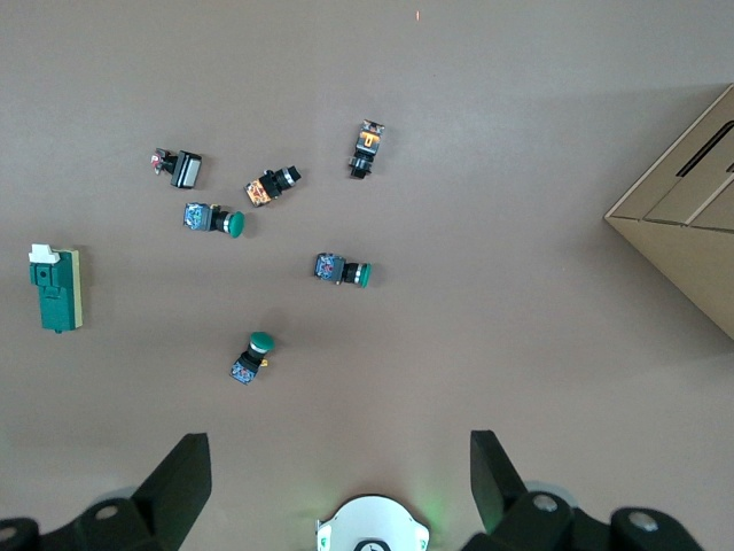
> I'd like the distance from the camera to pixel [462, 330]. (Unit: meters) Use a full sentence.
The camera sees pixel [462, 330] at a depth of 0.684 meters.
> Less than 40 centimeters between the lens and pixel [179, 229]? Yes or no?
No
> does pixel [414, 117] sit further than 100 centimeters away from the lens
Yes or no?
No
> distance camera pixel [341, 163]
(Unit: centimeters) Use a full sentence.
From the lens, pixel [341, 163] is about 63.7 centimeters away.
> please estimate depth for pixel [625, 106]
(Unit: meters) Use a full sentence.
Measured from the camera, pixel [625, 106] is 0.615 meters away.
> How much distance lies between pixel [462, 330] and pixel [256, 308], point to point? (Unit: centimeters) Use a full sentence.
Pixel [256, 308] lies at a distance from pixel [462, 330] of about 31.9 centimeters.
